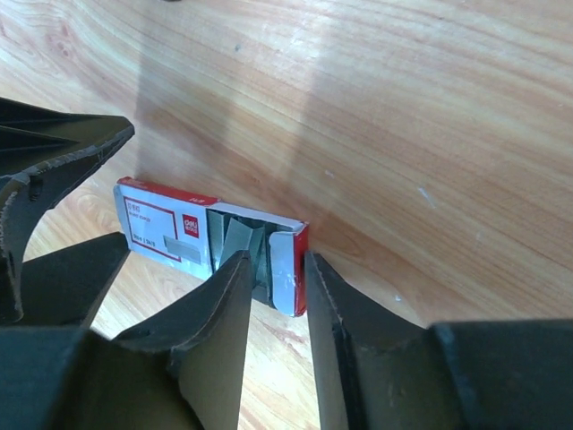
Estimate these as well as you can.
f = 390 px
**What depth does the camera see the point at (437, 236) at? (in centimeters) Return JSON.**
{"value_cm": 11.9}

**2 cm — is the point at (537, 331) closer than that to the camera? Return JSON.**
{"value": false}

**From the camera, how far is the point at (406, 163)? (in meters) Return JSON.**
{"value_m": 0.117}

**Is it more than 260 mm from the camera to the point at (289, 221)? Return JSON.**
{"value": false}

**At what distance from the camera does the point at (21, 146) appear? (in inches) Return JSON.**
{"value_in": 5.5}

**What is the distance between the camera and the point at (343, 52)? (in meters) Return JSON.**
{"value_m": 0.117}

